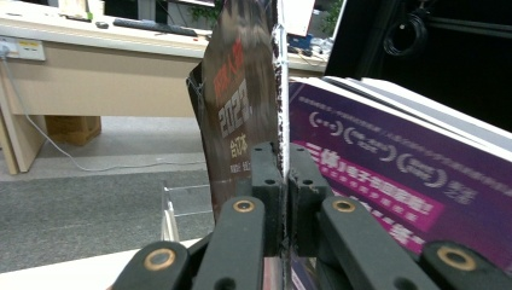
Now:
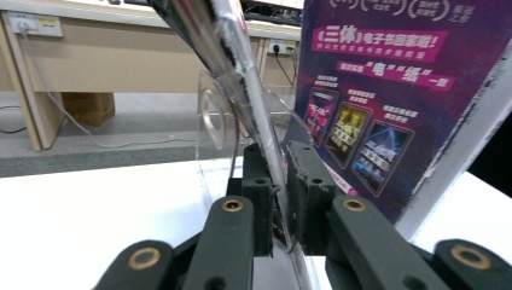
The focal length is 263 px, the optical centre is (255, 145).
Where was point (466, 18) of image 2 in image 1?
[466, 201]
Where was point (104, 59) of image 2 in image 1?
[89, 83]
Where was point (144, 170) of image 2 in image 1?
[100, 272]
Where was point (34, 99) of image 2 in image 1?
[12, 122]
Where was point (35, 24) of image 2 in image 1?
[16, 48]
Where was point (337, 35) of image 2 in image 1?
[318, 155]
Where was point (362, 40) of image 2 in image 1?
[346, 171]
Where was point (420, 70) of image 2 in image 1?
[411, 234]
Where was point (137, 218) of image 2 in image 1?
out of view
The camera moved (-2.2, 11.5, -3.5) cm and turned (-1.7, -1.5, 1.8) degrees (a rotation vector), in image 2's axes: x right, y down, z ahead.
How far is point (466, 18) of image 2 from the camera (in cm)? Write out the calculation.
Same point in image 1: (466, 201)
Lens distortion: small
Corrected for the turn = (466, 201) rotated by (1.7, 1.5, -1.8) degrees = (478, 187)
Parallax in y = 187 − 18 = 169 px
Pixels from centre = 187 − 145 = 42 px
Depth = (focal length × move down − pixels from centre × move ahead) / parallax = (263 × 11.5 − 42 × (-3.5)) / 169 = (3024.5 − (-147)) / 169 = 3171.5 / 169 = 18.8 cm
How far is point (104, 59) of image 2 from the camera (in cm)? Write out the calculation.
Same point in image 1: (89, 83)
Lens distortion: small
Corrected for the turn = (89, 83) rotated by (1.7, 1.5, -1.8) degrees = (95, 81)
Parallax in y = 81 − 59 = 22 px
Pixels from centre = 81 − 145 = -64 px
Depth = (focal length × move down − pixels from centre × move ahead) / parallax = (263 × 11.5 − (-64) × (-3.5)) / 22 = (3024.5 − 224) / 22 = 2800.5 / 22 = 127.3 cm
